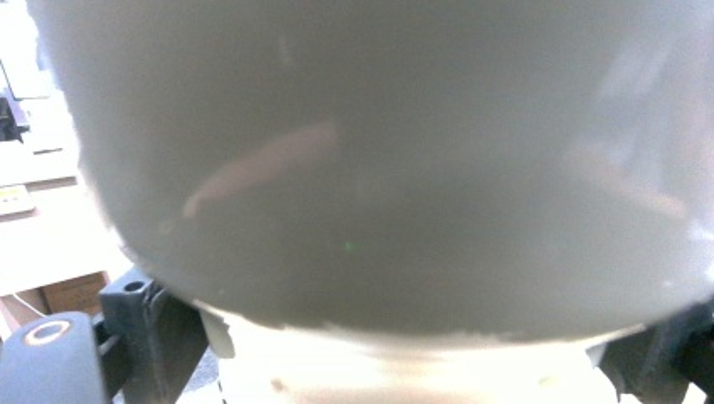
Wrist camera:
Question: What is the distance between the camera and the surface at (36, 159) in inches?
Answer: 42.3 in

Question: does the surface at (27, 120) exceed 40 in in distance from the camera
Answer: yes

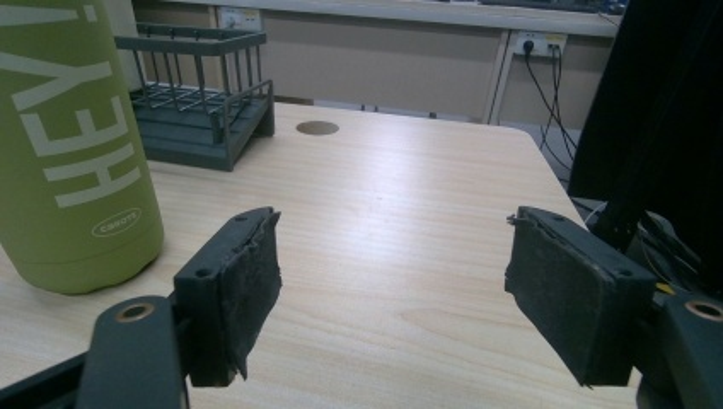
Question: What is the distance between the camera and the surface at (198, 62) in inches?
Answer: 11.9 in

Question: does the surface at (711, 178) exceed 100 in in distance from the camera
Answer: no

